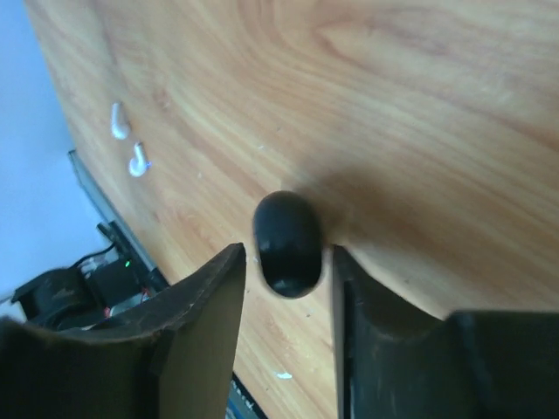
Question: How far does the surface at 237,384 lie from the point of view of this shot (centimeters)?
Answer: 42cm

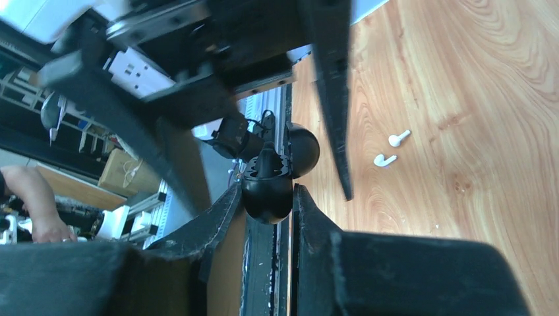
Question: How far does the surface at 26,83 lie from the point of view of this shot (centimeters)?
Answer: 408cm

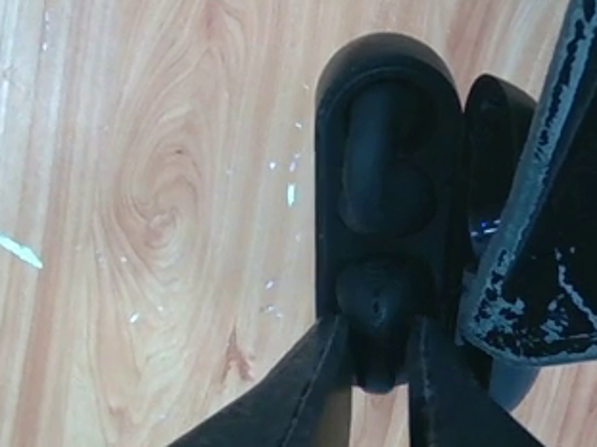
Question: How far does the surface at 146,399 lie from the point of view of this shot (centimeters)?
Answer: 35cm

